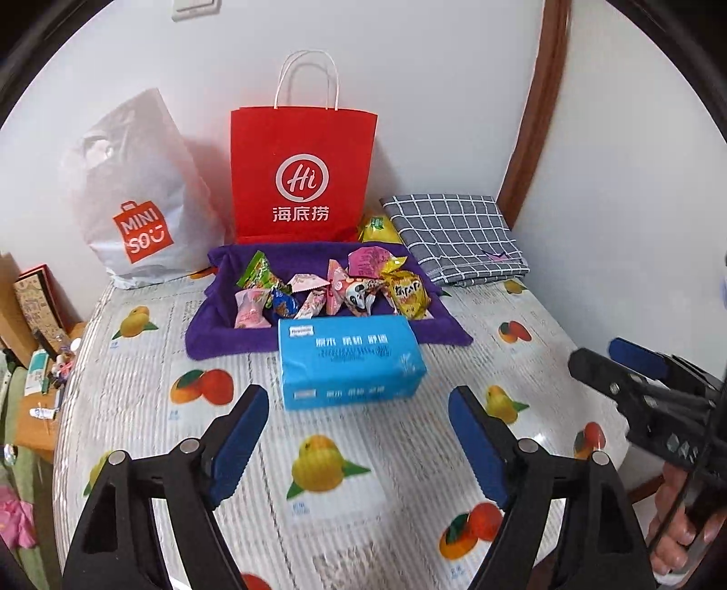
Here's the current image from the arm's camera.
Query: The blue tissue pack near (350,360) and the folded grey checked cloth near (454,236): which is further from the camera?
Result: The folded grey checked cloth
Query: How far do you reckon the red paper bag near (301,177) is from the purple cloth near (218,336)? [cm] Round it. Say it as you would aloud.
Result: Twenty-seven centimetres
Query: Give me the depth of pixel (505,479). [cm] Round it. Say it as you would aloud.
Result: Six centimetres
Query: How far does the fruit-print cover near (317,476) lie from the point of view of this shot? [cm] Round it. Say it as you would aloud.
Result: Twenty-four centimetres
